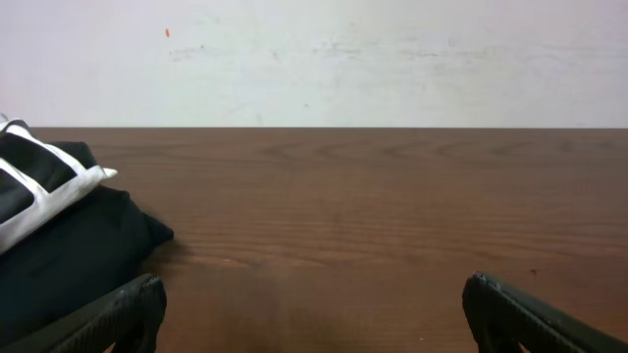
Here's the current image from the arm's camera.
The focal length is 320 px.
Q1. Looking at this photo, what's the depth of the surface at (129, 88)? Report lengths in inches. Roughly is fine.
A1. 22 in from the camera.

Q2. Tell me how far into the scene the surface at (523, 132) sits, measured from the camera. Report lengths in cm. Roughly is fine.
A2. Somewhere near 62 cm.

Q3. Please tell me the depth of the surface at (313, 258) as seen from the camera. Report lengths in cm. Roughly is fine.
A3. 33 cm or so.

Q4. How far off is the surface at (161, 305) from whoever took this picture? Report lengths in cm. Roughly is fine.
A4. 10 cm, roughly.

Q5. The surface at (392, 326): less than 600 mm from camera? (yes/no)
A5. Yes.

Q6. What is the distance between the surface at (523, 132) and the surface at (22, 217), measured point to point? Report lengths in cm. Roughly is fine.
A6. 74 cm

